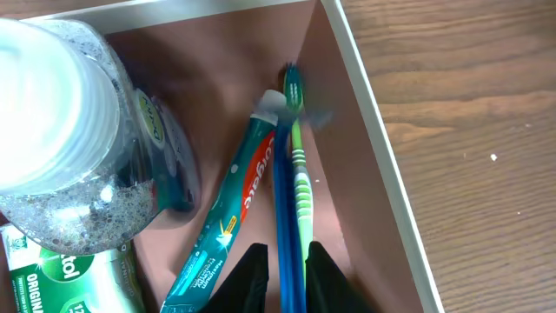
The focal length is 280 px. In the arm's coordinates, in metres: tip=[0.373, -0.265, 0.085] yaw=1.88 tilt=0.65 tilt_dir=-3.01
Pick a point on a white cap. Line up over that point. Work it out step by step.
White cap: pixel (52, 113)
Spot straight below the gripper: (260, 233)
Error right in the image ≈ -0.055 m
Error up in the image ≈ 0.036 m
Image right, in the arm's axes = (cos(yaw), sin(yaw)) = (cos(1.88), sin(1.88)) = (-0.304, 0.953)
Image up, in the arm's axes = (-sin(yaw), cos(yaw)) = (-0.953, -0.304)
Move = error right × image right + error up × image up = -0.055 × (-0.304, 0.953) + 0.036 × (-0.953, -0.304) = (-0.018, -0.063) m
New position = tip + move = (0.373, -0.265) + (-0.018, -0.063) = (0.355, -0.328) m
Distance to move = √((-0.018)² + (-0.063)²) = 0.066 m
Lined up before moving (within 0.02 m)? 0.066 ≥ 0.02, so no
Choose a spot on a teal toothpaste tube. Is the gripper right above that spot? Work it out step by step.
Teal toothpaste tube: pixel (236, 213)
Spot straight below the gripper: (260, 233)
Error right in the image ≈ -0.015 m
Error up in the image ≈ 0.013 m
Image right, in the arm's axes = (cos(yaw), sin(yaw)) = (cos(1.88), sin(1.88)) = (-0.304, 0.953)
Image up, in the arm's axes = (-sin(yaw), cos(yaw)) = (-0.953, -0.304)
Move = error right × image right + error up × image up = -0.015 × (-0.304, 0.953) + 0.013 × (-0.953, -0.304) = (-0.008, -0.018) m
New position = tip + move = (0.373, -0.265) + (-0.008, -0.018) = (0.365, -0.283) m
Distance to move = √((-0.008)² + (-0.018)²) = 0.01970 m
Lined up (within 0.02 m)? 0.01970 < 0.02, so yes
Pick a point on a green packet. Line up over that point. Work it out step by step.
Green packet: pixel (60, 277)
Spot straight below the gripper: (260, 233)
Error right in the image ≈ -0.102 m
Error up in the image ≈ -0.019 m
Image right, in the arm's axes = (cos(yaw), sin(yaw)) = (cos(1.88), sin(1.88)) = (-0.304, 0.953)
Image up, in the arm's axes = (-sin(yaw), cos(yaw)) = (-0.953, -0.304)
Move = error right × image right + error up × image up = -0.102 × (-0.304, 0.953) + (-0.019) × (-0.953, -0.304) = (0.049, -0.091) m
New position = tip + move = (0.373, -0.265) + (0.049, -0.091) = (0.422, -0.356) m
Distance to move = √(0.049² + (-0.091)²) = 0.103 m
Lined up before moving (within 0.02 m)? 0.103 ≥ 0.02, so no
